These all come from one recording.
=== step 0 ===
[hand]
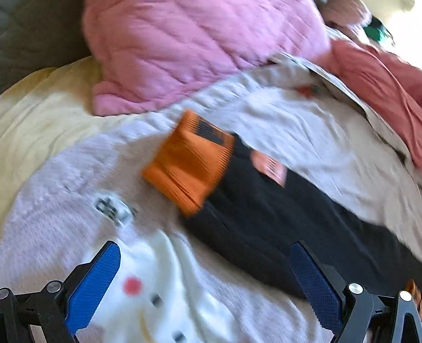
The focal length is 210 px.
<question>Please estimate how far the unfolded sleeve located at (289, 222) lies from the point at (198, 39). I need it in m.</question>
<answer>0.251 m</answer>
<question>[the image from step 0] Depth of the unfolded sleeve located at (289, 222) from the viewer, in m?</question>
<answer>0.184 m</answer>
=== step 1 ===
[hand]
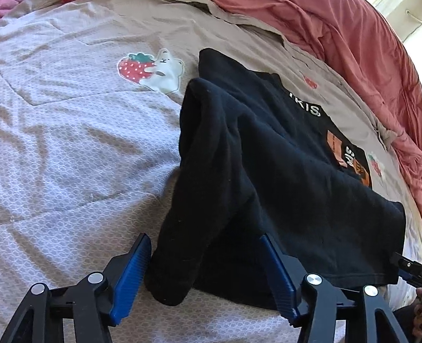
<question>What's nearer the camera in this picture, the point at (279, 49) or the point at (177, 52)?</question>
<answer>the point at (177, 52)</answer>
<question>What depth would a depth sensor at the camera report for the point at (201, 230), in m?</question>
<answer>0.098 m</answer>
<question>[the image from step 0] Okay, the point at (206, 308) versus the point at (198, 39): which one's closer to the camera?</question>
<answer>the point at (206, 308)</answer>
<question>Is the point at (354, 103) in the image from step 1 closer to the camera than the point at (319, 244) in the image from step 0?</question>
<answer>no</answer>
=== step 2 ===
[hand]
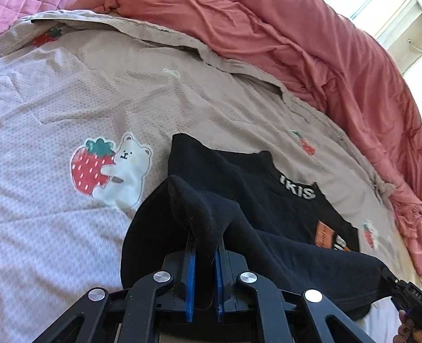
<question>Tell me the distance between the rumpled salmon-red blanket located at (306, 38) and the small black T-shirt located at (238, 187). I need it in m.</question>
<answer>0.518 m</answer>
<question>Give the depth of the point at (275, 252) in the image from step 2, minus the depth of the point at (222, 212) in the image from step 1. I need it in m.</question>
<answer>0.074 m</answer>
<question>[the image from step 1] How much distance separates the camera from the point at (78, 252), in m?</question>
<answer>0.108 m</answer>
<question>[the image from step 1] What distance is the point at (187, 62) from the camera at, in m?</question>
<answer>0.269 m</answer>
